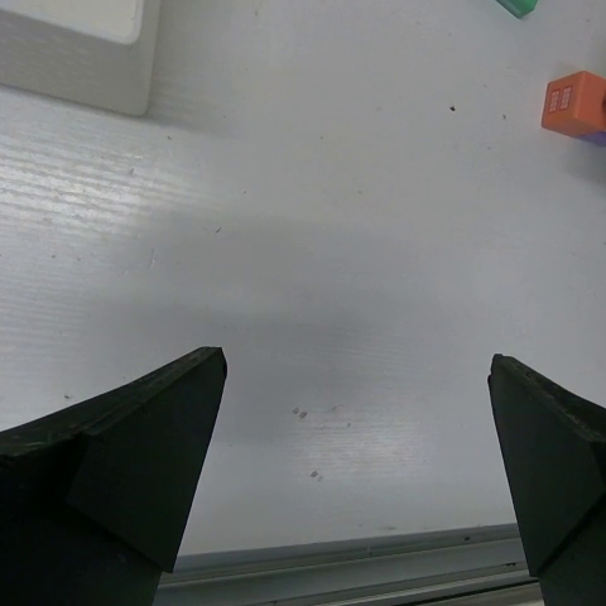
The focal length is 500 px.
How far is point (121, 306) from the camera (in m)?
0.241
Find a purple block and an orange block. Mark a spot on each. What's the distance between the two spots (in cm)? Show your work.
Purple block: pixel (605, 139), depth: about 33.6 cm
Orange block: pixel (577, 110), depth: about 30.1 cm
Difference in the image plane: about 3.4 cm
Depth difference = 33.6 - 30.1 = 3.5 cm
Total distance = sqrt(difference in the image plane^2 + depth difference^2) = sqrt(3.4^2 + 3.5^2) = 4.9 cm
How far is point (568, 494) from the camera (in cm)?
9.0
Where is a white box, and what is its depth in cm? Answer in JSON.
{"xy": [86, 51], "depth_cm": 15.3}
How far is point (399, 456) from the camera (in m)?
0.317
